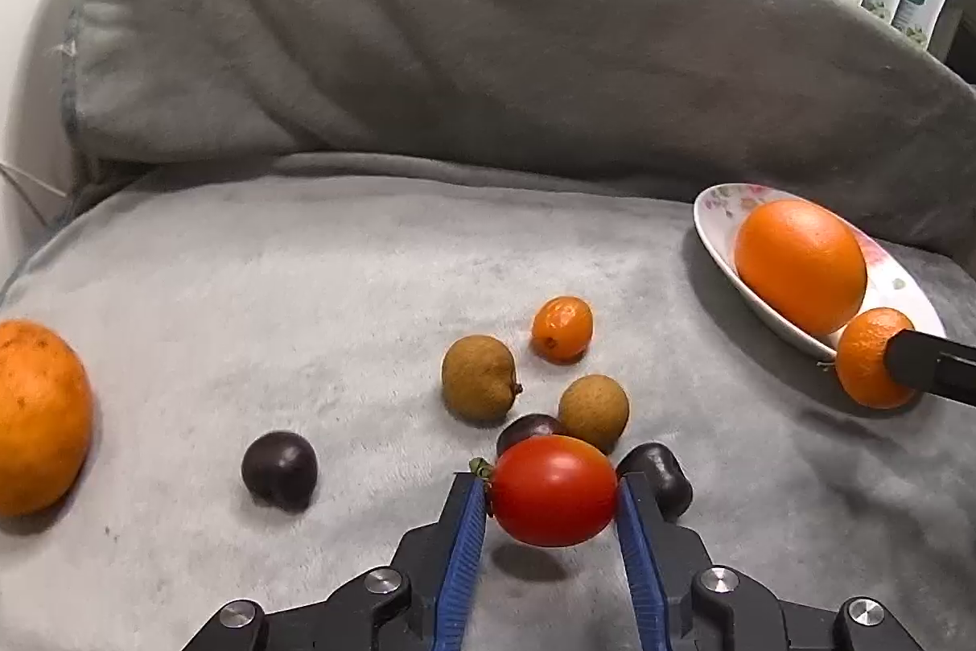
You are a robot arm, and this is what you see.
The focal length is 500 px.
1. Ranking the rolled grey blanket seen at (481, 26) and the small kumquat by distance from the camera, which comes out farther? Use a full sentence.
Between the rolled grey blanket and the small kumquat, the greater distance from the camera belongs to the rolled grey blanket.
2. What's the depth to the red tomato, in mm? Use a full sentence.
The z-distance from the camera to the red tomato is 115 mm.
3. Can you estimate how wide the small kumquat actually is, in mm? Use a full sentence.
The small kumquat is roughly 25 mm across.
